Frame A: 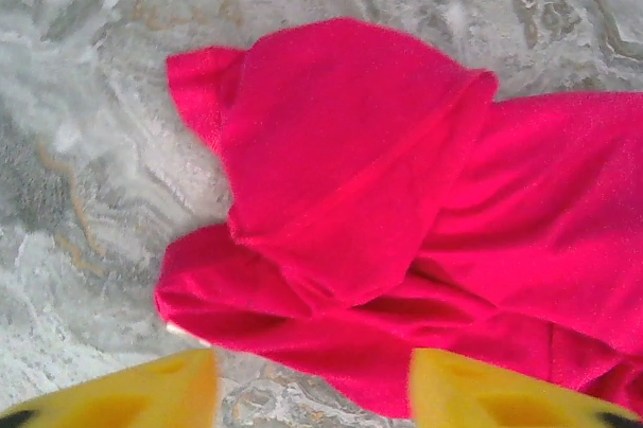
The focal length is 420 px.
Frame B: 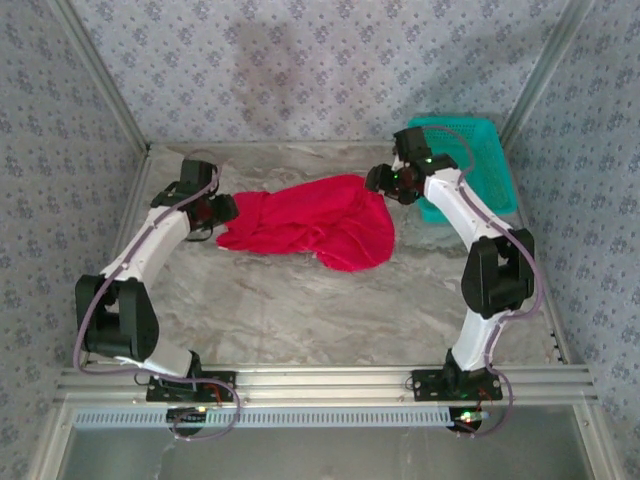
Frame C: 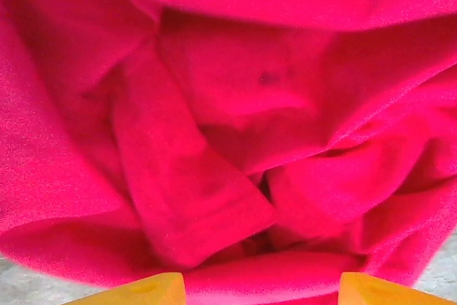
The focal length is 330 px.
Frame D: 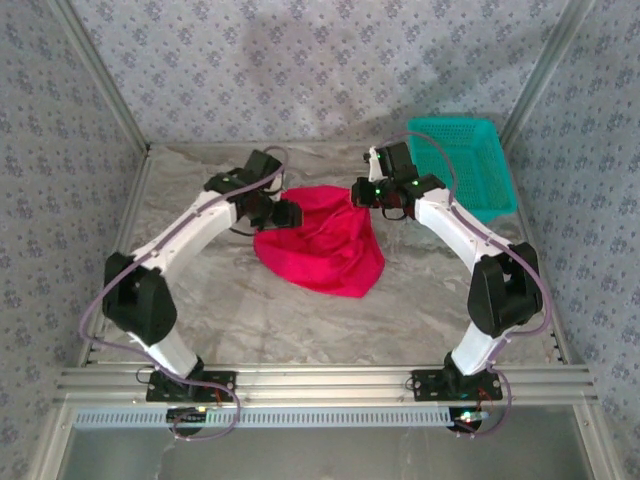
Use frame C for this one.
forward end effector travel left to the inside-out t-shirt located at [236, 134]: 11.2 centimetres
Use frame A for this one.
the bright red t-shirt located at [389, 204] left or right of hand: Right
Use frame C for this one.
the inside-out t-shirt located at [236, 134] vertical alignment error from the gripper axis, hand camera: Up 0.7 centimetres
